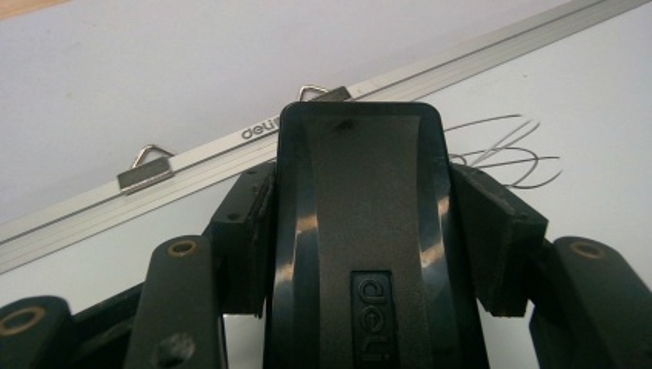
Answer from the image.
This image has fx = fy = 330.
From where the picture was taken, the glossy black board eraser seen at (362,231) is about 0.079 m away.
From where the picture was taken, the spot at pixel (354,199) is about 0.083 m away.
From where the picture was taken, the spot at pixel (40,76) is about 0.161 m away.
From where the picture was taken, the spot at pixel (500,332) is about 0.097 m away.
From where the picture was taken, the spot at pixel (139,89) is about 0.156 m away.
From where the picture was taken, the spot at pixel (203,219) is about 0.116 m away.
The image puts the spot at pixel (592,149) at a depth of 0.132 m.
The estimated depth of the spot at pixel (252,206) from the camera is 0.074 m.
